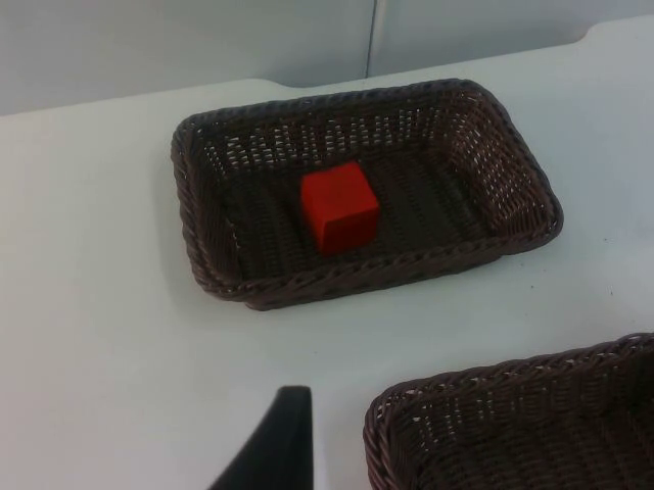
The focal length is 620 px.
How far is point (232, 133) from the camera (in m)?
0.546
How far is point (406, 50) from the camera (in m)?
0.712
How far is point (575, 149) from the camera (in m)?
0.638
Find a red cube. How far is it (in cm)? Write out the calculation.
Location: (339, 207)
Edge pixels: (327, 169), (353, 247)
Size in the image = sqrt((353 - 327)**2 + (247 - 169)**2) = 82 px
Real size ~ 6.8 cm
Depth = focal length * real size / size in the image = 620 * 6.8 / 82 = 51.4 cm
